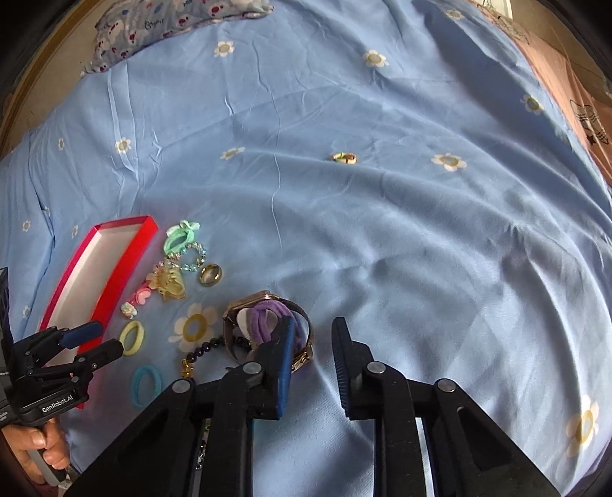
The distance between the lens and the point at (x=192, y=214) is 27.4 cm.
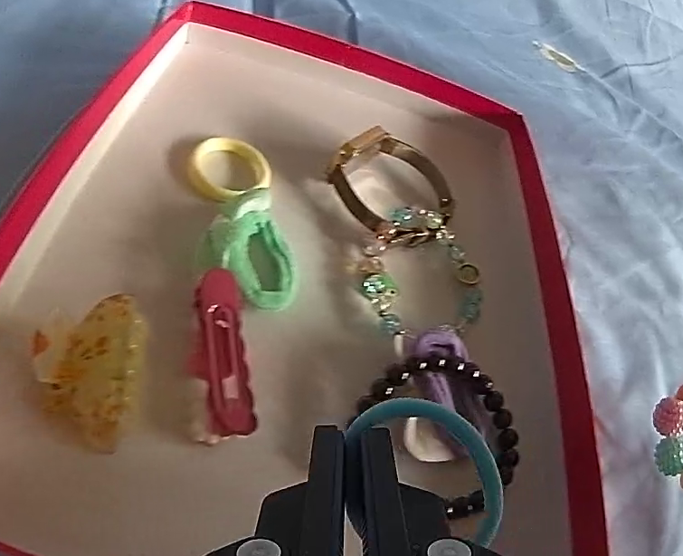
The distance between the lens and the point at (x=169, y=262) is 20.2 cm.
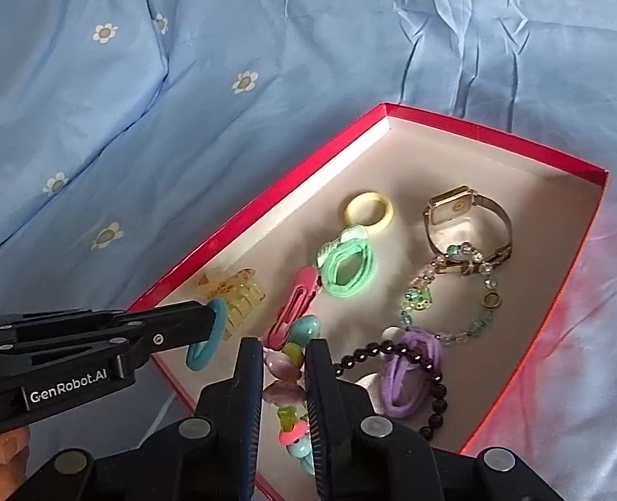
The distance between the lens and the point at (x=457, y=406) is 18.3 cm.
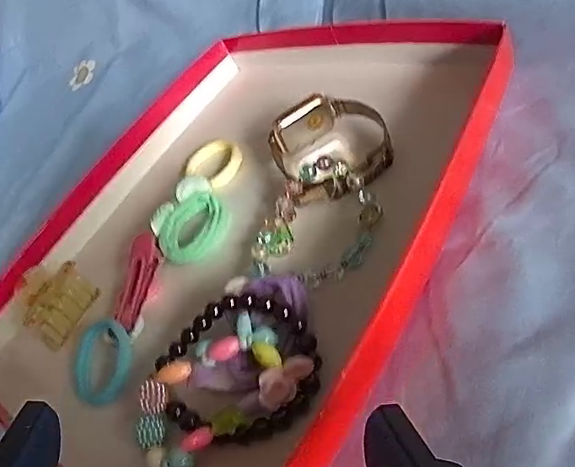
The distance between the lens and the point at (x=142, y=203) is 30.3 cm.
